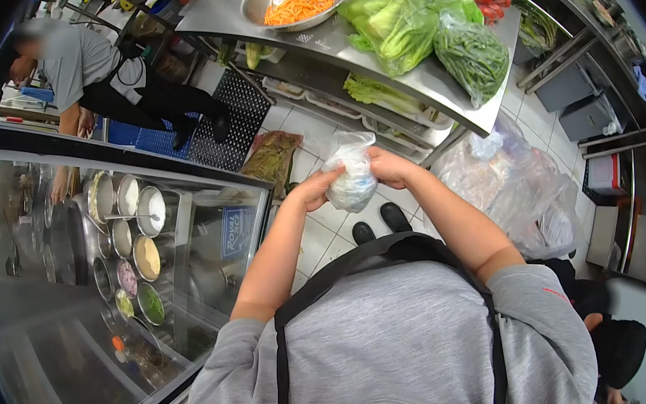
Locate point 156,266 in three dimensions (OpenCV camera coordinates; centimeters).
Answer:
(-46.2, 16.8, 53.4)

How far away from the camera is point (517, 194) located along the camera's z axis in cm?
93.5

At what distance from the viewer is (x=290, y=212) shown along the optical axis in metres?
0.40

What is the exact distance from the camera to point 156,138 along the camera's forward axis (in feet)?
5.26

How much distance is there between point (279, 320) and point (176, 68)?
1681mm

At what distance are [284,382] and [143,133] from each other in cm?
230.2

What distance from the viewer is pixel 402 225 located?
3.901 ft

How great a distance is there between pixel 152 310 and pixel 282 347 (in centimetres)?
61.3

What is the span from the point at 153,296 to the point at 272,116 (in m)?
1.18

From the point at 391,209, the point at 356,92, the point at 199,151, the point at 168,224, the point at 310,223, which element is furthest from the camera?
the point at 199,151

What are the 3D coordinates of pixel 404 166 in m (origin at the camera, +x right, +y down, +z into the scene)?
(0.126, -0.057, 0.361)

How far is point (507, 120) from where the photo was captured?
822 millimetres

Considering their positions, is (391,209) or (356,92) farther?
(391,209)

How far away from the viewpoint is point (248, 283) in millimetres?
341

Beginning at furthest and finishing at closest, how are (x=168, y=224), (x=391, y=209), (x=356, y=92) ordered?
(x=391, y=209) > (x=356, y=92) > (x=168, y=224)

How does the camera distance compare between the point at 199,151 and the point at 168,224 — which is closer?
the point at 168,224

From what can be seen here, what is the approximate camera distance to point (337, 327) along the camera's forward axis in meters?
0.19

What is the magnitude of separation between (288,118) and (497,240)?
52.30 inches

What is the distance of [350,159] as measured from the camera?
0.39 meters

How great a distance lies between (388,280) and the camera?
0.677 ft

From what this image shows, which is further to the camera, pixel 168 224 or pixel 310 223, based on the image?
pixel 310 223

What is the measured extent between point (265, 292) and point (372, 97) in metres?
0.57

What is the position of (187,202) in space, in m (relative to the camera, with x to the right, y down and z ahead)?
(-0.333, -0.005, 0.527)
